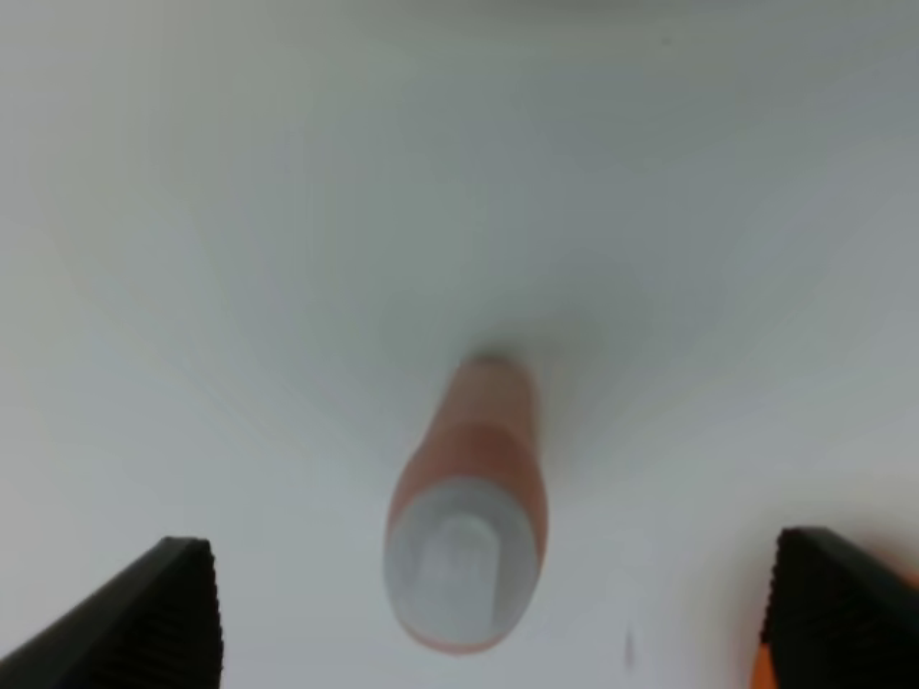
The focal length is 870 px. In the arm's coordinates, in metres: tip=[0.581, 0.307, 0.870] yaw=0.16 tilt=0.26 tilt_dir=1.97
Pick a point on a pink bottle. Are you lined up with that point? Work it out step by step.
Pink bottle: at (467, 518)
Going straight down, the gripper lands at: (499, 436)
Error right in the picture ≈ -0.005 m
Error up in the picture ≈ -0.007 m
Picture right, in the arm's axes = (cos(yaw), sin(yaw)) = (cos(0.16), sin(0.16)) = (0.987, 0.159)
Picture up, in the arm's axes = (-sin(yaw), cos(yaw)) = (-0.159, 0.987)
Move = error right * picture right + error up * picture up = -0.005 * (0.987, 0.159) + (-0.007) * (-0.159, 0.987) = (-0.004, -0.008) m
Goal = tip + move = (0.581, 0.307) + (-0.004, -0.008) = (0.577, 0.299) m
Distance to move = sqrt((-0.004)^2 + (-0.008)^2) = 0.009 m
Lined up (within 0.02 m)? 0.009 < 0.02, so yes
